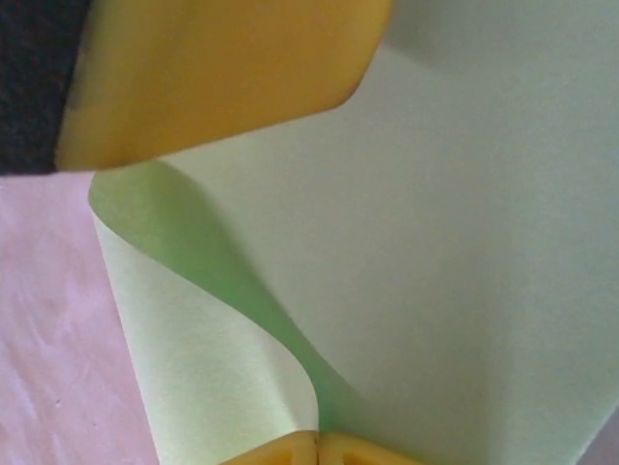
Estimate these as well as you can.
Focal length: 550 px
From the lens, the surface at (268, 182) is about 3.8 inches away.
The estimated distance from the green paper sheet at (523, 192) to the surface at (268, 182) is 1.7 inches.
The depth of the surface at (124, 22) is 1.6 inches.
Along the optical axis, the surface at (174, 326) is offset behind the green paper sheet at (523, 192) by 1.7 inches.
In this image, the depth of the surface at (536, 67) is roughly 2.7 inches.
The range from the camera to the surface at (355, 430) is 3.5 inches.
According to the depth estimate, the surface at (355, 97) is 3.4 inches from the camera.
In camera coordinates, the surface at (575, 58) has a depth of 2.6 inches.
